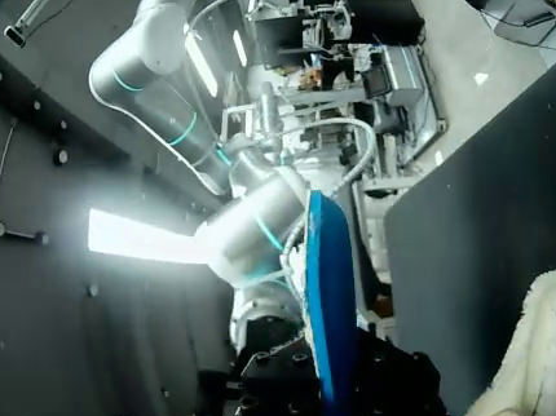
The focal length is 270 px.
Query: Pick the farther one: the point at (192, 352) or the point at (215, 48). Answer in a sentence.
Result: Of the point at (192, 352) and the point at (215, 48), the one with the larger depth is the point at (215, 48).
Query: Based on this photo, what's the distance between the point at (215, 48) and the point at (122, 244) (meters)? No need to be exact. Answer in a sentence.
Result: The real-world distance between the point at (215, 48) and the point at (122, 244) is approximately 5.4 m.
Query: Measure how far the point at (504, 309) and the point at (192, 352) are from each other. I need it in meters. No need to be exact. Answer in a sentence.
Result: A straight line from the point at (504, 309) to the point at (192, 352) would be 5.0 m long.
